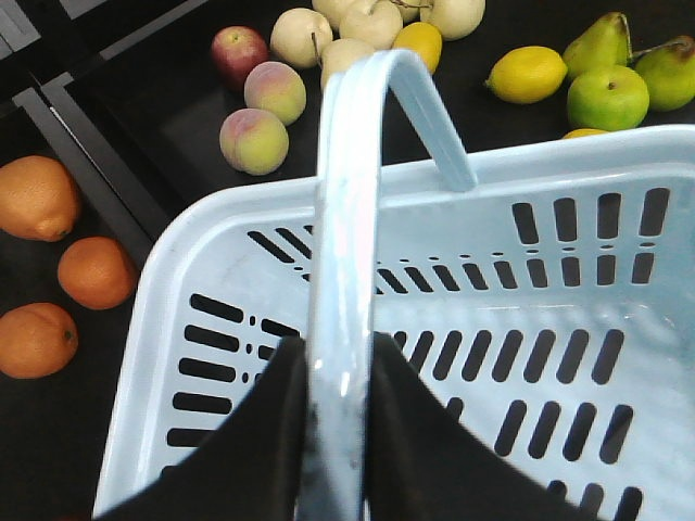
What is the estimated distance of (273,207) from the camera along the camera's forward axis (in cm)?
26.2

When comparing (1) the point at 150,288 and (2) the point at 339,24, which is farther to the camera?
(2) the point at 339,24

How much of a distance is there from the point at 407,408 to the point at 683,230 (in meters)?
0.188

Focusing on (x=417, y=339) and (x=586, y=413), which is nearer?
(x=586, y=413)

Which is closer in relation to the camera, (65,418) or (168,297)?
(168,297)

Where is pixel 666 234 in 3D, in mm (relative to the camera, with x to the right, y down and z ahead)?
(139, -1, 227)

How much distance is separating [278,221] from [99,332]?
15.27 inches

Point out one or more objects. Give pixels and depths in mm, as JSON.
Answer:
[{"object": "red apple", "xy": [239, 51], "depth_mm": 674}, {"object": "pale blue basket", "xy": [162, 271], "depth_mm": 262}]

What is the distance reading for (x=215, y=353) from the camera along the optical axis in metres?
0.287

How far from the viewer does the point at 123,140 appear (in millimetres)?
669

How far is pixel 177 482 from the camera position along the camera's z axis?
0.066 meters

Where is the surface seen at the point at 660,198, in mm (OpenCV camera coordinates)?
(130, -16, 215)

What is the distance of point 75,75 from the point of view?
68.8 cm

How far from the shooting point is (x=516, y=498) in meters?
0.064

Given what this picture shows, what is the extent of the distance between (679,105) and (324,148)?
608 millimetres

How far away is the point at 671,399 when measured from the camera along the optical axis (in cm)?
26.4

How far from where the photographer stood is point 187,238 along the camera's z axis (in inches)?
10.57

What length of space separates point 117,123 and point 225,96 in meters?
0.143
